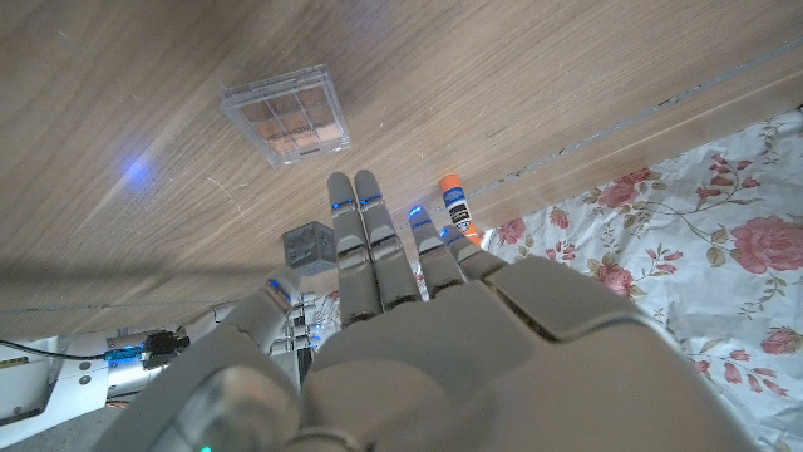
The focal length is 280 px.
1. Please compare the palette at [282, 108] and the block at [310, 256] and say which is nearer to the camera.
(1) the palette
(2) the block
(1) the palette
2. Give the depth of the glue stick at [456, 202] relative to the camera.
(1) 35.2 cm
(2) 74.5 cm
(3) 157.7 cm
(1) 35.2 cm
3. Judging by the image, how wide do you think the palette at [282, 108] is?
(1) 12.4 cm
(2) 6.8 cm
(2) 6.8 cm
4. need distance the palette at [282, 108] to the block at [310, 256]
(1) 22.0 cm
(2) 12.7 cm
(3) 7.3 cm
(1) 22.0 cm
